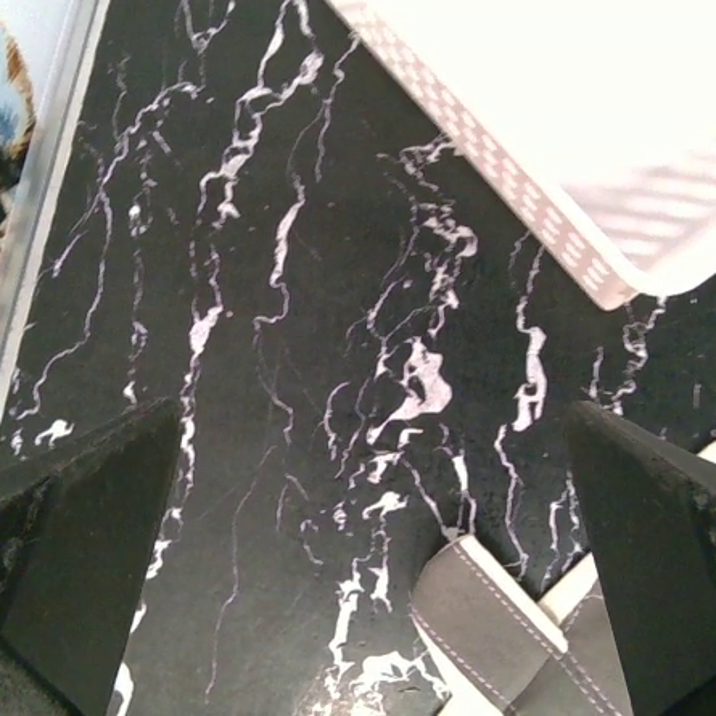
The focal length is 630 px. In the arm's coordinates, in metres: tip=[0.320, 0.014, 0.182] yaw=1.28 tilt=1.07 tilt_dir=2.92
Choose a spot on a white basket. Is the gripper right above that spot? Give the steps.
White basket: pixel (655, 100)
Where the gripper would land: (417, 438)
Offset right in the image ≈ 0.124 m
Offset up in the image ≈ 0.171 m
Image right, in the arm's axes = (cos(yaw), sin(yaw)) = (cos(1.28), sin(1.28)) = (0.287, 0.958)
Image up, in the arm's axes = (-sin(yaw), cos(yaw)) = (-0.958, 0.287)
Move = offset right × image right + offset up × image up = 0.124 × (0.287, 0.958) + 0.171 × (-0.958, 0.287) = (-0.128, 0.168) m
New position = tip + move = (0.320, 0.014) + (-0.128, 0.168) = (0.192, 0.182) m
Length of the move = √((-0.128)² + 0.168²) = 0.211 m
Lined up (within 0.02 m)? 0.211 ≥ 0.02, so no
